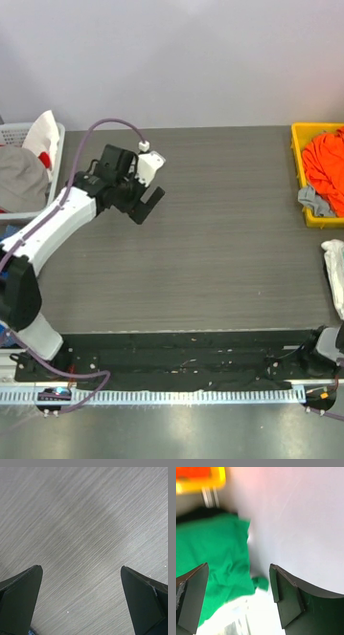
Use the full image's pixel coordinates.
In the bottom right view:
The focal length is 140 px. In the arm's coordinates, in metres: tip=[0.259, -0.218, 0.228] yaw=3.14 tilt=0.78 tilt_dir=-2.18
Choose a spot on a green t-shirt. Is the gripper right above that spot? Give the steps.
Green t-shirt: at (199, 547)
Spot straight below the gripper: (208, 546)
Offset right in the image ≈ -0.017 m
Offset up in the image ≈ 0.000 m
Image right, in the arm's axes = (cos(yaw), sin(yaw)) = (cos(3.14), sin(3.14)) = (-1.000, 0.002)
Image up, in the arm's axes = (-sin(yaw), cos(yaw)) = (-0.002, -1.000)
Move = offset right · image right + offset up · image up = -0.017 · (-1.000, 0.002) + 0.000 · (-0.002, -1.000) = (0.017, 0.000) m
Target = tip + move = (0.259, -0.218) + (0.017, 0.000) = (0.276, -0.218) m
Distance to move = √(0.017² + 0.000²) = 0.017 m
Lined up (within 0.02 m)? 0.017 < 0.02, so yes
